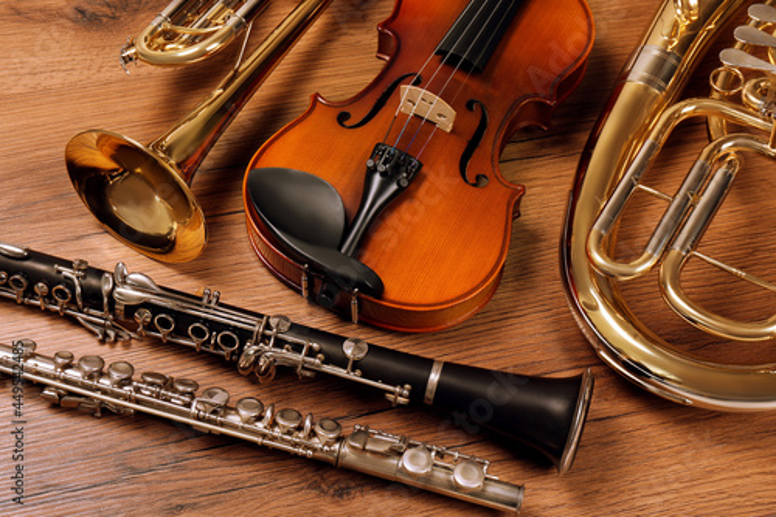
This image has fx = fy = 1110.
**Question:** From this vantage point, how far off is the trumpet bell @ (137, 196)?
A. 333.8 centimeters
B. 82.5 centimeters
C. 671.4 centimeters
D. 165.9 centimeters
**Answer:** B.

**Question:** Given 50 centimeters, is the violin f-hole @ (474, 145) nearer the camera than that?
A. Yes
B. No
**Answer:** B.

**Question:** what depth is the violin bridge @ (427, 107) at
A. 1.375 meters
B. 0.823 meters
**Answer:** B.

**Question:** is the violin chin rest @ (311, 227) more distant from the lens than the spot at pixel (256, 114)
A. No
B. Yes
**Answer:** A.

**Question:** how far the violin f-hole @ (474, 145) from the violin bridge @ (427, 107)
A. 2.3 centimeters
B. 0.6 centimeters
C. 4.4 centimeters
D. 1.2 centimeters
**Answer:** C.

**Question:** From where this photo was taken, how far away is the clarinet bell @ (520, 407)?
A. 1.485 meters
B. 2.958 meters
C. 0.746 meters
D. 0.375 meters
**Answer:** C.

